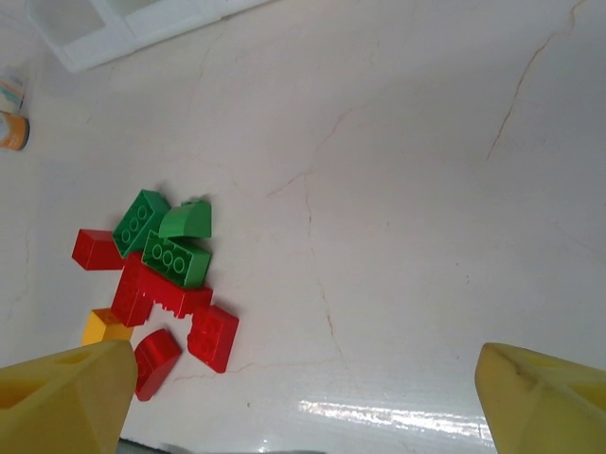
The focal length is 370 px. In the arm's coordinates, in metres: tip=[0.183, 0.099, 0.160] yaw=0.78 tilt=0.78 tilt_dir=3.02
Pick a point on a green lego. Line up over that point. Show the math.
Green lego: at (187, 219)
Where the gripper would land: (436, 308)
Error right in the picture: about -0.188 m
Error up in the picture: about 0.063 m
Picture right, in the arm's axes = (cos(yaw), sin(yaw)) = (cos(0.78), sin(0.78)) = (0.711, 0.703)
Picture up, in the arm's axes = (-sin(yaw), cos(yaw)) = (-0.703, 0.711)
Move = error right * picture right + error up * picture up = -0.188 * (0.711, 0.703) + 0.063 * (-0.703, 0.711) = (-0.178, -0.087) m
Goal = tip + move = (0.183, 0.099) + (-0.178, -0.087) = (0.005, 0.012) m
Length of the move = sqrt((-0.178)^2 + (-0.087)^2) = 0.198 m
Lined up before moving (within 0.02 m)? 0.198 >= 0.02, so no
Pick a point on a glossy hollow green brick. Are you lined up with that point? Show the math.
Glossy hollow green brick: at (142, 219)
Where the gripper would land: (436, 308)
Error right in the picture: about -0.259 m
Error up in the picture: about 0.068 m
Picture right, in the arm's axes = (cos(yaw), sin(yaw)) = (cos(0.78), sin(0.78)) = (0.711, 0.703)
Picture up, in the arm's axes = (-sin(yaw), cos(yaw)) = (-0.703, 0.711)
Move = error right * picture right + error up * picture up = -0.259 * (0.711, 0.703) + 0.068 * (-0.703, 0.711) = (-0.232, -0.134) m
Goal = tip + move = (0.183, 0.099) + (-0.232, -0.134) = (-0.049, -0.035) m
Length of the move = sqrt((-0.232)^2 + (-0.134)^2) = 0.268 m
Lined up (within 0.02 m)? 0.268 >= 0.02, so no
